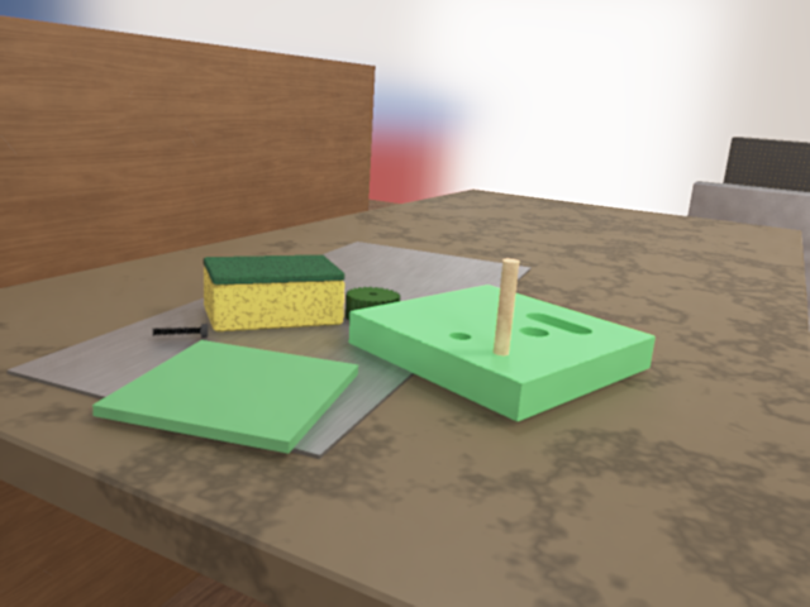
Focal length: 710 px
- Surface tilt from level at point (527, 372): 1°
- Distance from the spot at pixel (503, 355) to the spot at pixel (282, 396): 12.8cm
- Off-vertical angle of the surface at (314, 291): 2°
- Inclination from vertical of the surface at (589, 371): 0°
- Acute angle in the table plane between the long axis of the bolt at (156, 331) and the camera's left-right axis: 16°
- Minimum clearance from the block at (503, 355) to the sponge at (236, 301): 3.2cm
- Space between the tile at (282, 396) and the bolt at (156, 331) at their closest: 1.8cm
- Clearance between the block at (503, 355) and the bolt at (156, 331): 9.3cm
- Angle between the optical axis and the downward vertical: 74°
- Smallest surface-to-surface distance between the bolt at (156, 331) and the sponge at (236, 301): 0.6cm
